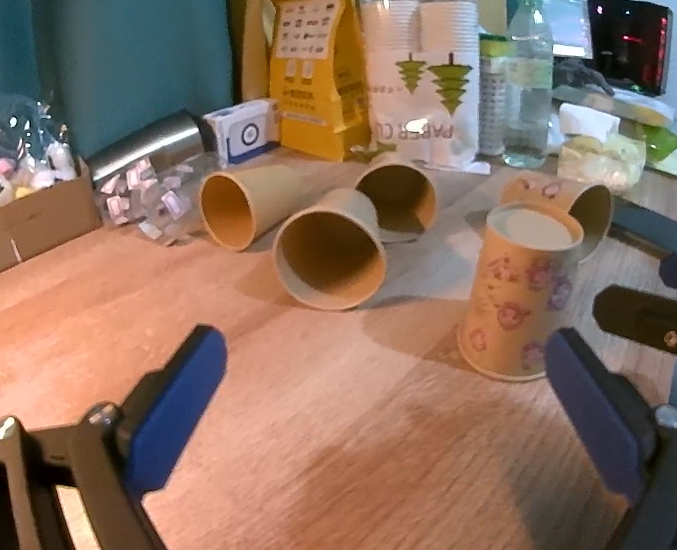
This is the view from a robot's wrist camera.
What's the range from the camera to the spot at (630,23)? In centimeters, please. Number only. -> 124.9
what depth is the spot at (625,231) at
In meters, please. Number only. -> 0.304
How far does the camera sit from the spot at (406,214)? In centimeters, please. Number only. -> 35.6
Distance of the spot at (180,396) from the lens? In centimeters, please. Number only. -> 9.0
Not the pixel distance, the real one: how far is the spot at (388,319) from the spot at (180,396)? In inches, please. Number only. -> 7.3
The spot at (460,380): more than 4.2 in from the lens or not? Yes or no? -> Yes.
